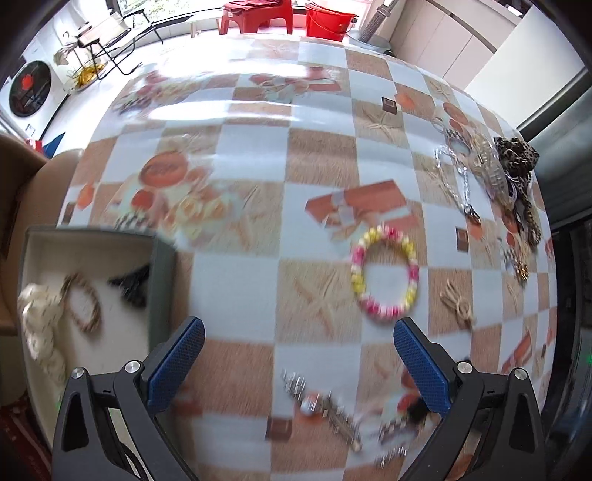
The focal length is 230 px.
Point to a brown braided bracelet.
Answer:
(81, 300)

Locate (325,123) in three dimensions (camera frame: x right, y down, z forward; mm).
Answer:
(27, -130, 202)

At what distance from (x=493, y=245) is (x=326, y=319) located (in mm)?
224

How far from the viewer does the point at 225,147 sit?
18.4cm

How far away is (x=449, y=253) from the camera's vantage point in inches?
7.43

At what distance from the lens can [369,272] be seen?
175mm

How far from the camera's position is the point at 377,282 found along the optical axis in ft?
0.57

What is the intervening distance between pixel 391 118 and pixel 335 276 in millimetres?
196

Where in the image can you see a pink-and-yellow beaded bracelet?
(384, 273)

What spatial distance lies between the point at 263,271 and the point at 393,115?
22.8 centimetres

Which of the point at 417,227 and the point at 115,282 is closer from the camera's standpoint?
the point at 115,282

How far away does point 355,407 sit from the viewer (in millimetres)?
150

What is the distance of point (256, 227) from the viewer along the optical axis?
0.566 ft

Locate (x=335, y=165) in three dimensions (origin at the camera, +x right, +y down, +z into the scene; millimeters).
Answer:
(33, -78, 192)

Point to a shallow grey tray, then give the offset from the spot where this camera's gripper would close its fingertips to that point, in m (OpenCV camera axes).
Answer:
(162, 259), offset (-0.091, -0.031, 0.004)

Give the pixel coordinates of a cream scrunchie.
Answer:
[37, 326]

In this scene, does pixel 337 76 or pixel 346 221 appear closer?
pixel 346 221

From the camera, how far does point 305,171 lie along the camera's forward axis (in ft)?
0.61

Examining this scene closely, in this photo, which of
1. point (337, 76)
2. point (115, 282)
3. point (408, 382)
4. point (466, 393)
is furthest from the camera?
point (337, 76)

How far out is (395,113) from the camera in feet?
0.71

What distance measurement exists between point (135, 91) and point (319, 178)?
0.28 m
